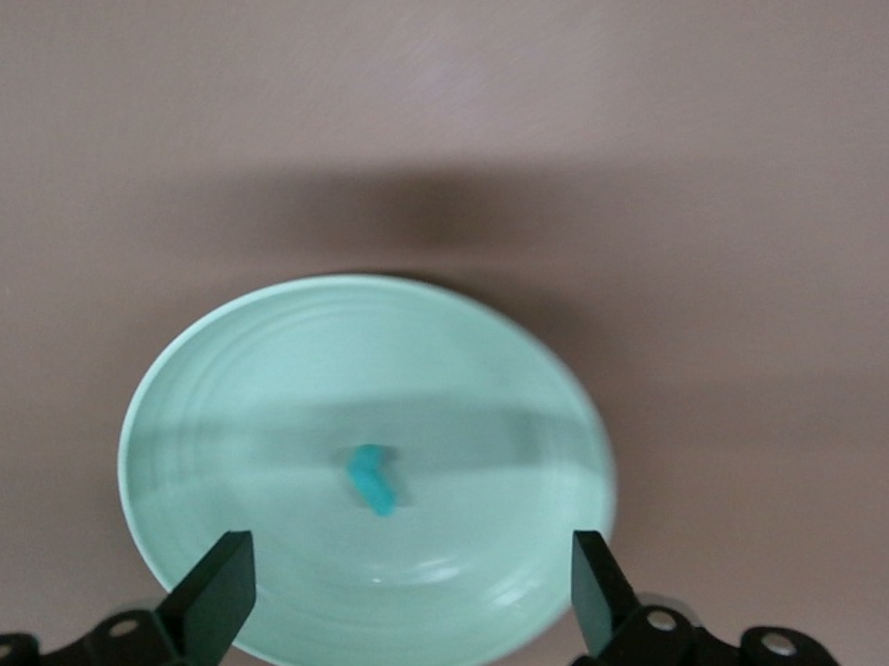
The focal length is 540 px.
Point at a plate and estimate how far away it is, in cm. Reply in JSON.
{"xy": [278, 333], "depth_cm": 20.6}
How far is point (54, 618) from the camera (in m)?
0.27
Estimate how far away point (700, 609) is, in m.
0.27
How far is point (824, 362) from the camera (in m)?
0.22
